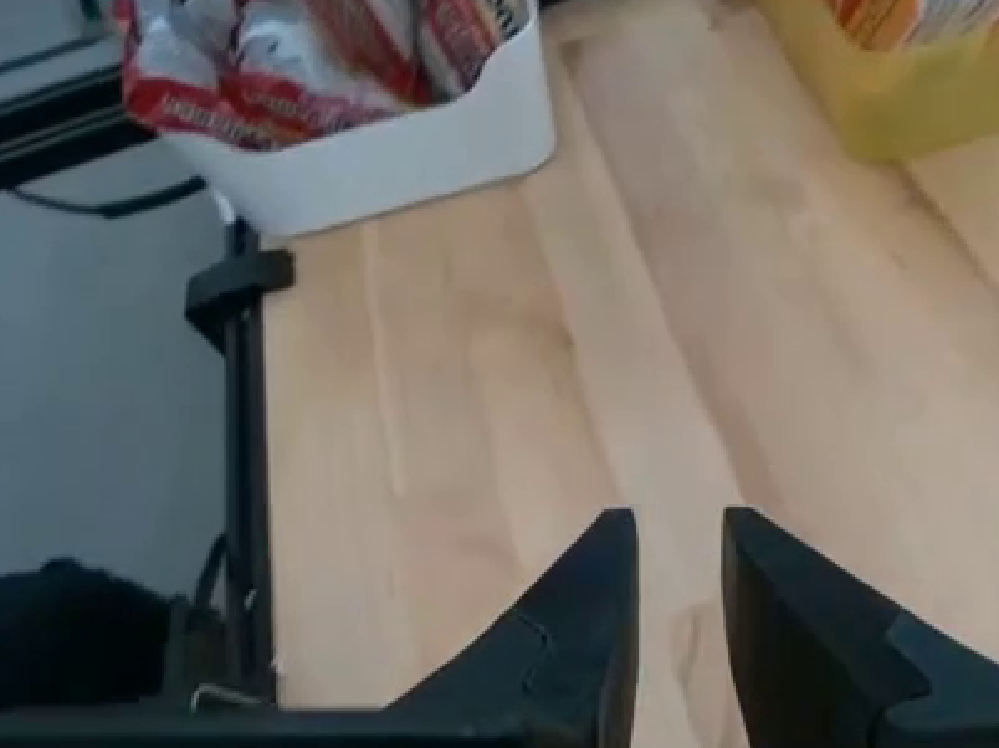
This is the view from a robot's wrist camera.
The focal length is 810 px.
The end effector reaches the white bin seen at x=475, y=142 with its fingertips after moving 8.2 centimetres left, 3.3 centimetres up and 34.5 centimetres forward.
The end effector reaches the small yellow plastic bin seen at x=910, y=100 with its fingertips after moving 12.5 centimetres right, 5.5 centimetres up and 29.4 centimetres forward.
